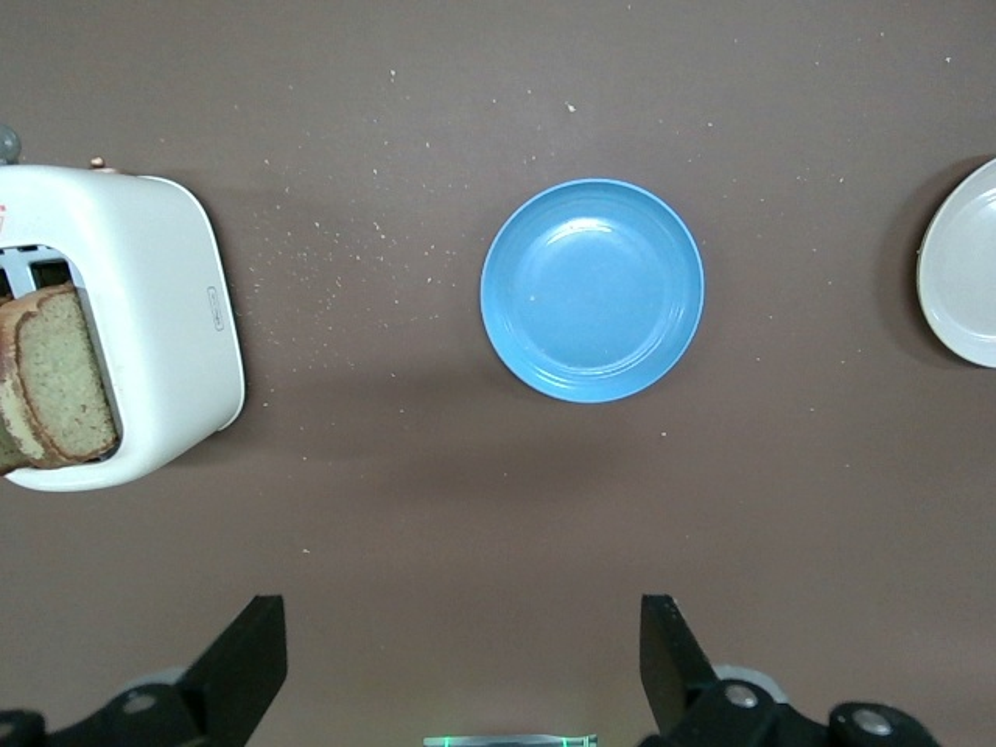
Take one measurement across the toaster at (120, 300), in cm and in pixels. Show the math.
Physical span ~ 22.3 cm
Edge pixels: (116, 174), (127, 482)
Apparent span = sqrt((127 - 116)**2 + (482 - 174)**2) = 308 px
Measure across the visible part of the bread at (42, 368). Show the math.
Physical span ~ 10.4 cm
Edge pixels: (23, 297), (69, 463)
Apparent span = sqrt((69 - 23)**2 + (463 - 297)**2) = 172 px
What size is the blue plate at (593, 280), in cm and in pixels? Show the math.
Physical span ~ 19.7 cm
Edge pixels: (592, 179), (592, 402)
Apparent span = 402 - 179 = 223 px
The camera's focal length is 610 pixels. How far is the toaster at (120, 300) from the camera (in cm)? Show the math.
Depth = focal length * physical span / apparent span = 610 * 22.3 / 308 = 44.2 cm
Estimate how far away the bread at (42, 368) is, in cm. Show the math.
Depth = focal length * physical span / apparent span = 610 * 10.4 / 172 = 36.9 cm
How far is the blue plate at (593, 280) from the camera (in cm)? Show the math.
Depth = focal length * physical span / apparent span = 610 * 19.7 / 223 = 53.9 cm
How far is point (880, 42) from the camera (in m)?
0.51
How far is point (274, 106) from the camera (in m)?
0.52
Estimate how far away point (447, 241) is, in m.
0.55
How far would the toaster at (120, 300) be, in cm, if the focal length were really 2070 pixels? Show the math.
Depth = focal length * physical span / apparent span = 2070 * 22.3 / 308 = 149.9 cm
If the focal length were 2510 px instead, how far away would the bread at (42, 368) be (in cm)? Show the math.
Depth = focal length * physical span / apparent span = 2510 * 10.4 / 172 = 151.8 cm
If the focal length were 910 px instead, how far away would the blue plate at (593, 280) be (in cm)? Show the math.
Depth = focal length * physical span / apparent span = 910 * 19.7 / 223 = 80.4 cm
